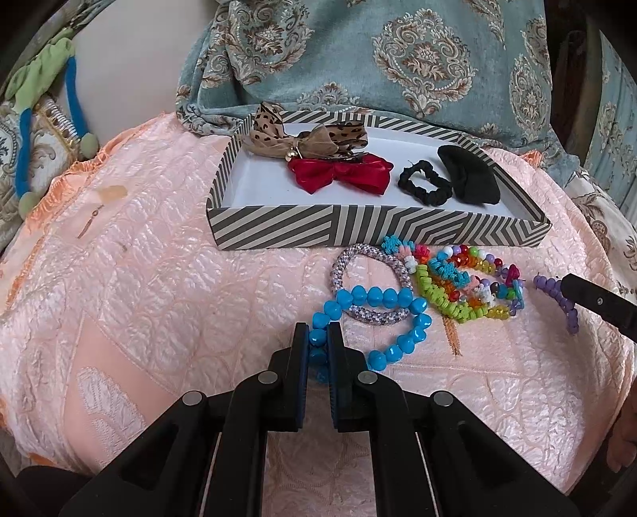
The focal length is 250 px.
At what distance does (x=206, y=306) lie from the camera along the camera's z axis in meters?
0.132

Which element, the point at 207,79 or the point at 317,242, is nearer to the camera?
the point at 317,242

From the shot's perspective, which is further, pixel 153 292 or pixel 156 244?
pixel 156 244

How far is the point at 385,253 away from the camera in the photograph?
0.165m

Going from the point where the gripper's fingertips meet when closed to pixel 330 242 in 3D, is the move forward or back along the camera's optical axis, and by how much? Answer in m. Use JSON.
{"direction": "forward", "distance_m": 0.035}

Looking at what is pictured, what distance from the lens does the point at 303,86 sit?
0.350 meters

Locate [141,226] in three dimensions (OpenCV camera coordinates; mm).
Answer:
(-138, -32, 153)

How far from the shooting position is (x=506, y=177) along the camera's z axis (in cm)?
23.6

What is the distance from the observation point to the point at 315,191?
0.215m

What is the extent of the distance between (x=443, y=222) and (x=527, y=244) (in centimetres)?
13.9

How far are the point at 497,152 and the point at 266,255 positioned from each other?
1.545ft

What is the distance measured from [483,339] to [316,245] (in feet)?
0.426

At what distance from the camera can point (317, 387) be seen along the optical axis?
107 mm

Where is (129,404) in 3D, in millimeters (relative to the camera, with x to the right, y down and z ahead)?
(-101, 73, 86)

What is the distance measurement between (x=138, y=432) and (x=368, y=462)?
0.114 m

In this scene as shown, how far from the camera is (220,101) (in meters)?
0.343

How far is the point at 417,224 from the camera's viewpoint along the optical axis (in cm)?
15.8

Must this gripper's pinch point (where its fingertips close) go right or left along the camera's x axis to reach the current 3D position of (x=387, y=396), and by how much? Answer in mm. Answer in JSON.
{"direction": "right", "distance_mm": 22}

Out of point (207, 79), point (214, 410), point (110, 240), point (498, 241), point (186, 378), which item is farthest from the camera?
point (207, 79)

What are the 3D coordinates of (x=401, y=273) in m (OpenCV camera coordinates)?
(0.055, 0.004, 0.157)

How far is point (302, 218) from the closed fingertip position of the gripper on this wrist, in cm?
6.7

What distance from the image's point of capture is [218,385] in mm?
103

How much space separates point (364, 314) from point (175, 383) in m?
0.109

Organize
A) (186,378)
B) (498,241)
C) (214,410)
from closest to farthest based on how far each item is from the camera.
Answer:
1. (214,410)
2. (186,378)
3. (498,241)

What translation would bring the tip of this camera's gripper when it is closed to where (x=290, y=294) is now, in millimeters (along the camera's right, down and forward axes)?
(-16, -19, 13)

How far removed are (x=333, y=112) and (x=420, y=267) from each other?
10.06 inches

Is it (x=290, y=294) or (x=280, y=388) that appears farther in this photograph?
(x=290, y=294)
